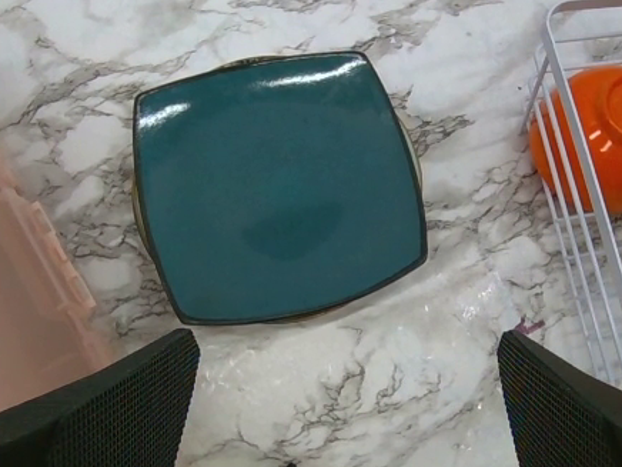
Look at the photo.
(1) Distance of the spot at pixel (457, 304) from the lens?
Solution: 40.3 centimeters.
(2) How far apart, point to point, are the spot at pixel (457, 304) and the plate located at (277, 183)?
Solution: 15.7 centimeters.
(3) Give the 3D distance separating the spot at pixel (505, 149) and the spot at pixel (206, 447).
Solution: 31.7 centimeters.
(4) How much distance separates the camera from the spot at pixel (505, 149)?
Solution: 44.1 centimeters.
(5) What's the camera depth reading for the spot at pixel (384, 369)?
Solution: 39.0 centimeters.
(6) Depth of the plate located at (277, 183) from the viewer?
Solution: 39.5 centimeters.
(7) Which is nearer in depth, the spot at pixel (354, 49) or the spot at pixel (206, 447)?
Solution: The spot at pixel (206, 447).
